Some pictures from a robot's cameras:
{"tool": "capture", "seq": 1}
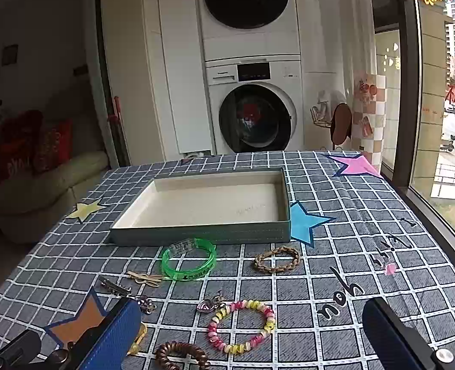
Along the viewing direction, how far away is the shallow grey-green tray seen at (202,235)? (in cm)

37.5 cm

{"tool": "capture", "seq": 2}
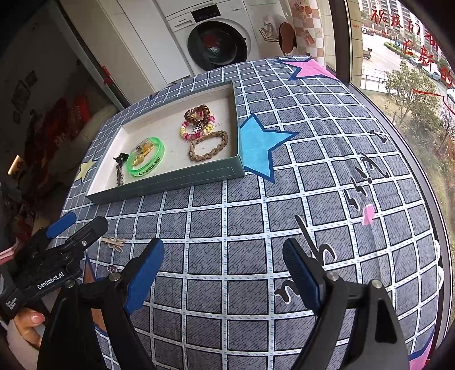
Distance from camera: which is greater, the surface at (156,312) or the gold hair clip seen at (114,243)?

The gold hair clip seen at (114,243)

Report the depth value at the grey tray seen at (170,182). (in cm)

21.4 cm

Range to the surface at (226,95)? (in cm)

30.7 cm

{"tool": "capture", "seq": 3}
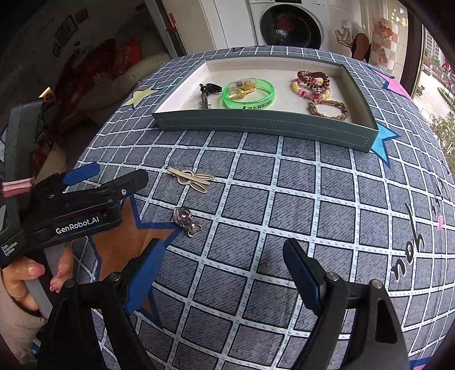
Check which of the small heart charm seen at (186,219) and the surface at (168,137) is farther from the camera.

The surface at (168,137)

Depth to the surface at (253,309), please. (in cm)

11.2 cm

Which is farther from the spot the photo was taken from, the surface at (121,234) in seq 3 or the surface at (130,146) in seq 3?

The surface at (130,146) in seq 3

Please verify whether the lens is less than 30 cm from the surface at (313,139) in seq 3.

Yes

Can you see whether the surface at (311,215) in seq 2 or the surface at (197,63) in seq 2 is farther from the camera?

The surface at (197,63) in seq 2

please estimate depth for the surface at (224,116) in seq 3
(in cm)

18.6 cm

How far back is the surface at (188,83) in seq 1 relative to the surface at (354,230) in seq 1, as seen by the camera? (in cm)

125.0 cm

